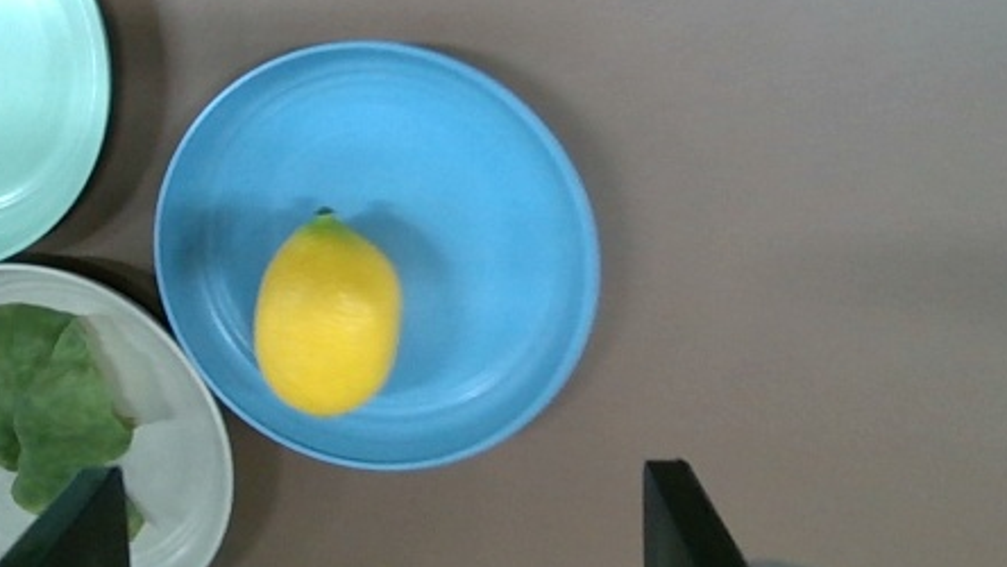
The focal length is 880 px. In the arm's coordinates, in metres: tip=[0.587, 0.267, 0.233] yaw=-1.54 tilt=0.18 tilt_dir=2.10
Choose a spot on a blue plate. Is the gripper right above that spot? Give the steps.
Blue plate: at (391, 134)
Going straight down, the gripper lands at: (499, 185)
Gap right in the picture ~ -0.049 m
Gap up in the picture ~ 0.022 m
Picture right, in the arm's axes = (cos(yaw), sin(yaw)) = (cos(-1.54), sin(-1.54)) = (0.031, -1.000)
Picture up, in the arm's axes = (-sin(yaw), cos(yaw)) = (1.000, 0.031)
Move = gap right * picture right + gap up * picture up = -0.049 * (0.031, -1.000) + 0.022 * (1.000, 0.031) = (0.020, 0.050) m
New position = tip + move = (0.587, 0.267) + (0.020, 0.050) = (0.607, 0.317) m
Distance to move = sqrt(0.020**2 + 0.050**2) = 0.054 m
Lined up (within 0.02 m)? 0.054 >= 0.02, so no
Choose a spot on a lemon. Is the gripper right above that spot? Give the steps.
Lemon: at (327, 316)
Going straight down, the gripper lands at: (499, 185)
Gap right in the picture ~ -0.063 m
Gap up in the picture ~ -0.042 m
Picture right, in the arm's axes = (cos(yaw), sin(yaw)) = (cos(-1.54), sin(-1.54)) = (0.031, -1.000)
Picture up, in the arm's axes = (-sin(yaw), cos(yaw)) = (1.000, 0.031)
Move = gap right * picture right + gap up * picture up = -0.063 * (0.031, -1.000) + (-0.042) * (1.000, 0.031) = (-0.044, 0.062) m
New position = tip + move = (0.587, 0.267) + (-0.044, 0.062) = (0.543, 0.329) m
Distance to move = sqrt((-0.044)**2 + 0.062**2) = 0.076 m
Lined up (within 0.02 m)? 0.076 >= 0.02, so no
